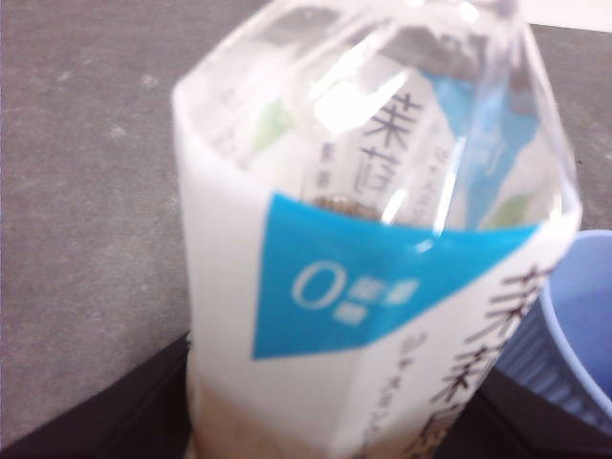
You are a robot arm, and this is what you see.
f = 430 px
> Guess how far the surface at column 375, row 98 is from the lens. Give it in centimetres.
19.9 centimetres or so.
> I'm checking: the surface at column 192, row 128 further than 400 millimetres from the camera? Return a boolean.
false
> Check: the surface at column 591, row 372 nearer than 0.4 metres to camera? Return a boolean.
true
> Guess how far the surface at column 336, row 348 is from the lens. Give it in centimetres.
Estimated at 6.0 centimetres.
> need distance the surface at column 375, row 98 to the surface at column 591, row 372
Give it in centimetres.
It's about 14.9 centimetres.
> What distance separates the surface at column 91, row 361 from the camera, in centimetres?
Approximately 20.7 centimetres.
